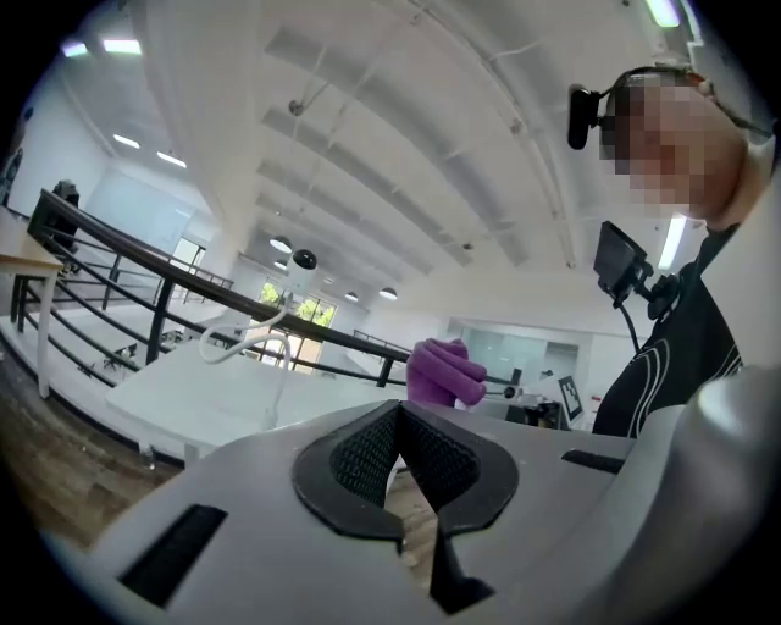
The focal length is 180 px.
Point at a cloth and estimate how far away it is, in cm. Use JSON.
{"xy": [443, 371], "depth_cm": 16.6}
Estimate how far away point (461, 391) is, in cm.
15.9
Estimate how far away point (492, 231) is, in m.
3.372
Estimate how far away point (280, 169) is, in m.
3.495
